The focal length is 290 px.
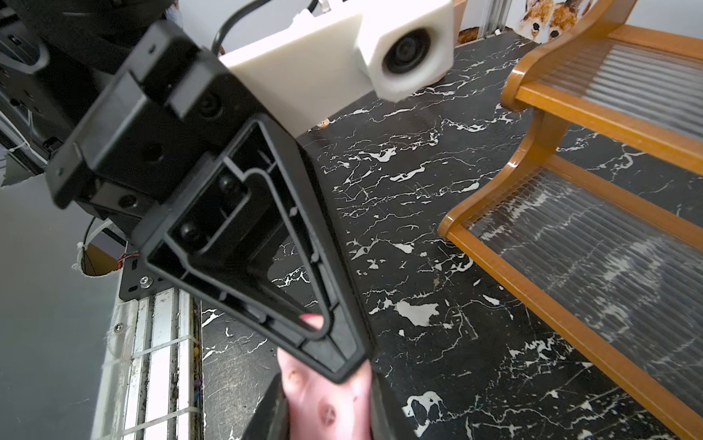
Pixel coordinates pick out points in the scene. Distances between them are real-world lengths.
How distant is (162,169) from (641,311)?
1.257 feet

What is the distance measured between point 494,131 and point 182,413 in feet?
1.67

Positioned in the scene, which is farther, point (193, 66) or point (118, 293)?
point (118, 293)

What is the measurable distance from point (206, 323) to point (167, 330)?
0.139 feet

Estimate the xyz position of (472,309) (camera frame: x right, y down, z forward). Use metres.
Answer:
(0.117, 0.082, 0.293)

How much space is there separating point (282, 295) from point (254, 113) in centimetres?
6.1

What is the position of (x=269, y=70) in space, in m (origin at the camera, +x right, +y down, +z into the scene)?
(-0.030, -0.050, 0.101)

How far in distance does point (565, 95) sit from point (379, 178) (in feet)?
0.75

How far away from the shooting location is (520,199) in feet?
1.20

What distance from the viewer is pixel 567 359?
0.26 m

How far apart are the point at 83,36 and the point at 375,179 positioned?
1.111ft

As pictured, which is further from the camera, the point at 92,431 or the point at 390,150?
the point at 390,150

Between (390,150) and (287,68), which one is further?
(390,150)

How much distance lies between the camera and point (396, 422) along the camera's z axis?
0.07 m

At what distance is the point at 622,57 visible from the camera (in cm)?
24.9

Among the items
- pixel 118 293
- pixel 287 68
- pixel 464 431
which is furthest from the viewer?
pixel 118 293

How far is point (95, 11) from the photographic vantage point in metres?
0.10

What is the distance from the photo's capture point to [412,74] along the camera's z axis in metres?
0.11

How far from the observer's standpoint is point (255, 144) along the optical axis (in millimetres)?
93

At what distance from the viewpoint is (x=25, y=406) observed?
0.855 feet

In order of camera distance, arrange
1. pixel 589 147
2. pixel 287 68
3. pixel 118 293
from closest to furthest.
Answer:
pixel 287 68
pixel 118 293
pixel 589 147

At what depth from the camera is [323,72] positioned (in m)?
0.11

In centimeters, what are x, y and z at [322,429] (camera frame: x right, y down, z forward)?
(-0.8, 5.0, 7.3)
